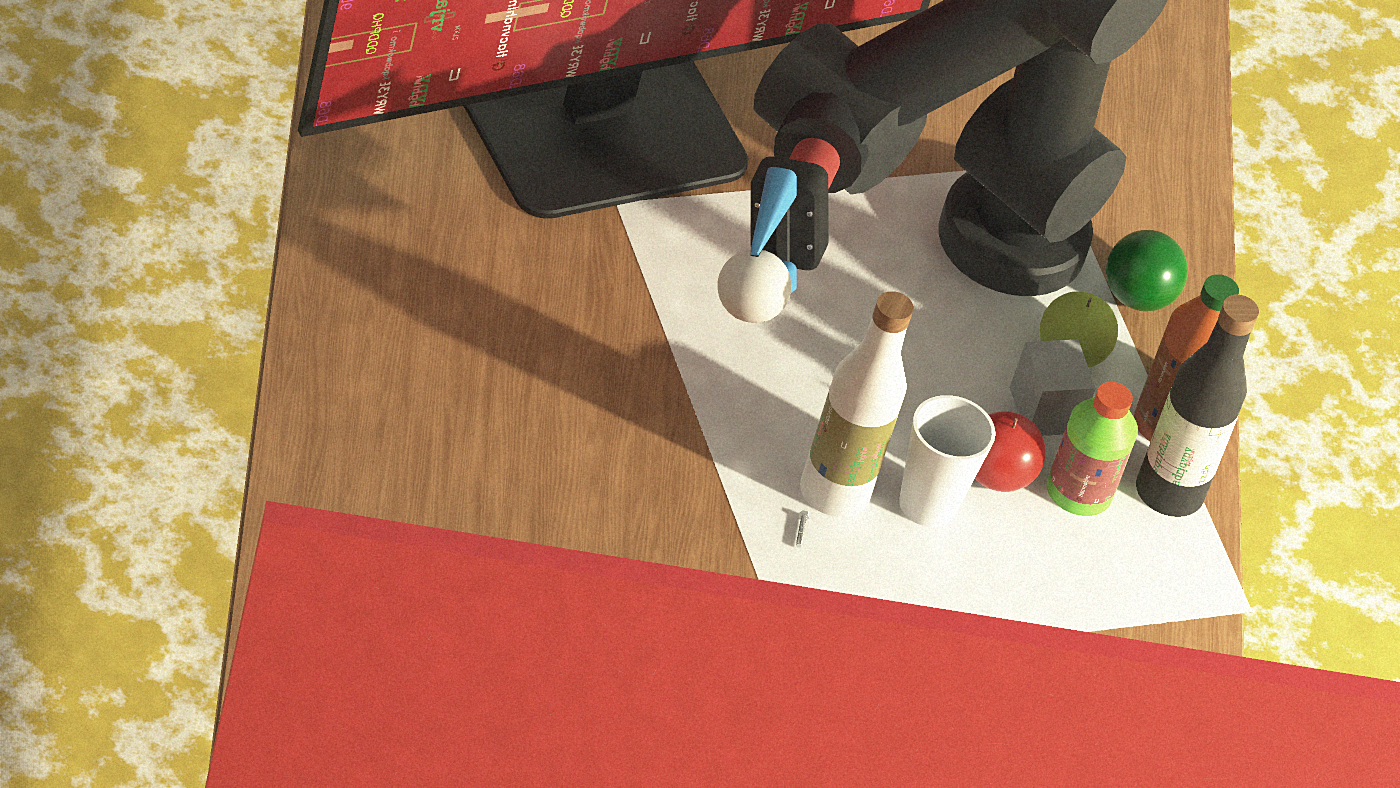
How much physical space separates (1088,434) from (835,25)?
19.27 inches

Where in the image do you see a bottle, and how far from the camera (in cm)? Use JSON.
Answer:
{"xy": [1199, 416], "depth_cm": 486.1}

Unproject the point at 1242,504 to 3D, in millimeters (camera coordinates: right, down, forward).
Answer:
(539, 110, 5855)

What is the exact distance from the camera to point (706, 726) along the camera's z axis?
4279 mm

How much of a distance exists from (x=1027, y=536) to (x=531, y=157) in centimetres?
55.3

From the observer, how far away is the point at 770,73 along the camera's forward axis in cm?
494.0

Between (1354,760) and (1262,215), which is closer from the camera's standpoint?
(1354,760)

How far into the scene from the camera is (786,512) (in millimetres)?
4874

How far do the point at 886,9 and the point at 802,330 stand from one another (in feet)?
1.067

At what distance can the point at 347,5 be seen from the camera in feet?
15.875

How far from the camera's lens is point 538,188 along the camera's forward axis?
5050 mm

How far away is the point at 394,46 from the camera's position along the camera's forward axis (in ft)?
16.094

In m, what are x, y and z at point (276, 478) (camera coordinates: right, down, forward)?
(-0.344, 0.069, 4.793)

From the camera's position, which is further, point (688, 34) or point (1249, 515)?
point (1249, 515)

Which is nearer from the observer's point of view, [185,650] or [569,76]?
[569,76]

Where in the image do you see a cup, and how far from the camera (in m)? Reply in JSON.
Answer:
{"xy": [943, 458], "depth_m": 4.815}

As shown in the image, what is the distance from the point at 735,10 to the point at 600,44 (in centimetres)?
12.7

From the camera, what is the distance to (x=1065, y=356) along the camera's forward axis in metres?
4.971

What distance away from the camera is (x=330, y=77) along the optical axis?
16.078 feet
